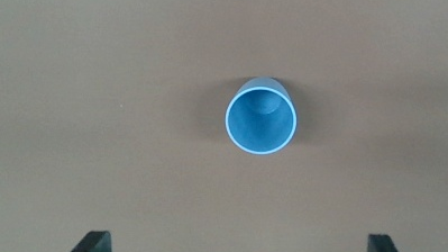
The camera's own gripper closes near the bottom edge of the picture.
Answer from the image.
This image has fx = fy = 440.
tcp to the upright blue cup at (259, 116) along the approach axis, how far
Still 41.3 centimeters.
